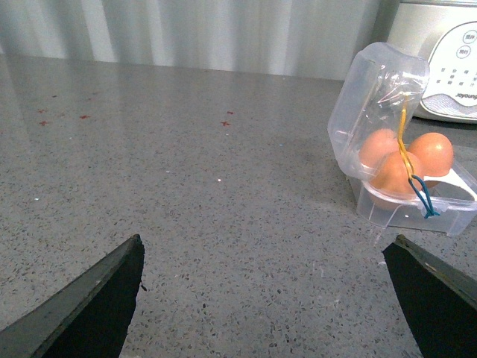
What's the camera depth reading for the egg near (433, 148)? About 0.279 metres from the camera.
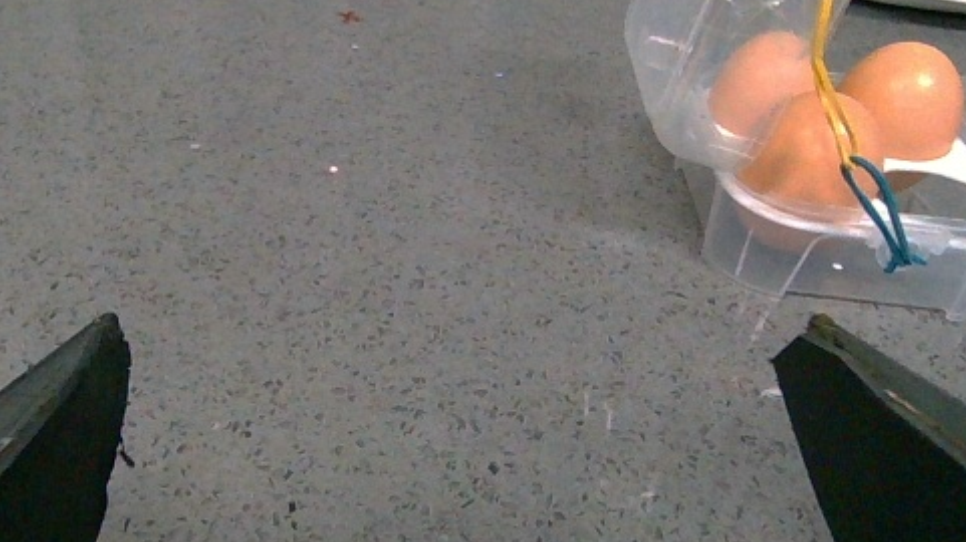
What's the camera depth reading for the egg near (908, 83)? About 0.280 metres from the camera.
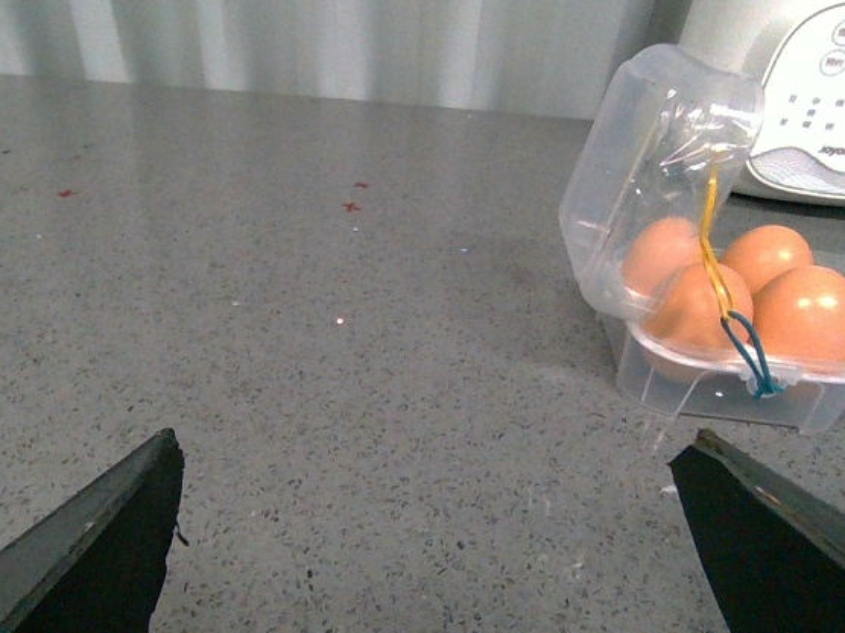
What's the camera depth reading for the egg near (809, 308)? About 0.246 metres from the camera.
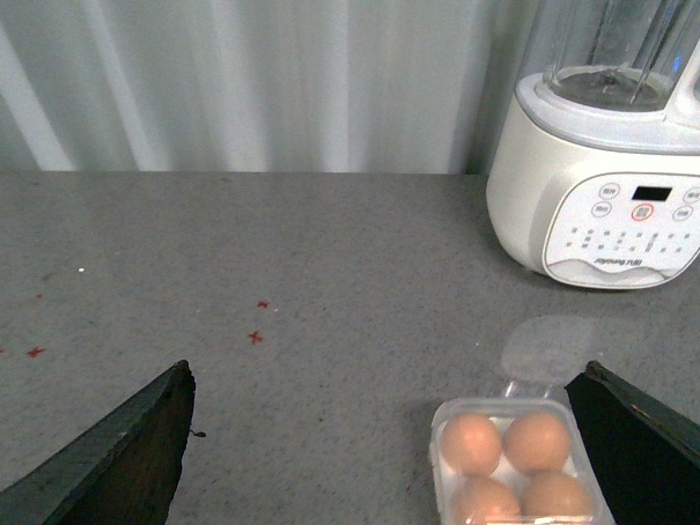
What's the camera depth reading for the egg near (471, 438)? About 0.309 metres from the camera.
